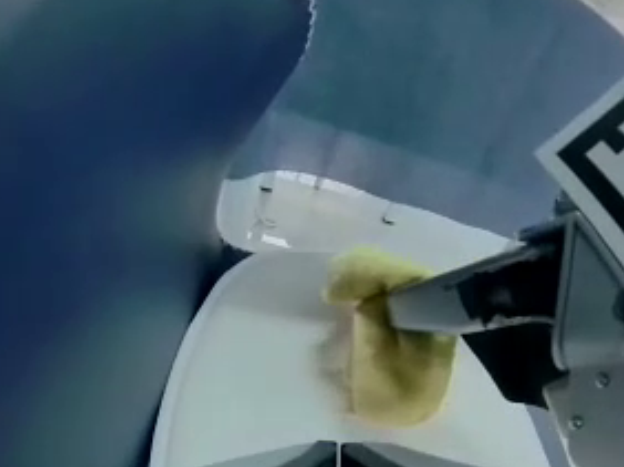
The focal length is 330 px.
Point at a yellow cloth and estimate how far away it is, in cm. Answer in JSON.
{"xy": [397, 372], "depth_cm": 20.4}
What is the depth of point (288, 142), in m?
0.381
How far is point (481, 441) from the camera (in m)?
0.246
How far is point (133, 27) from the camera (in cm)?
10.5
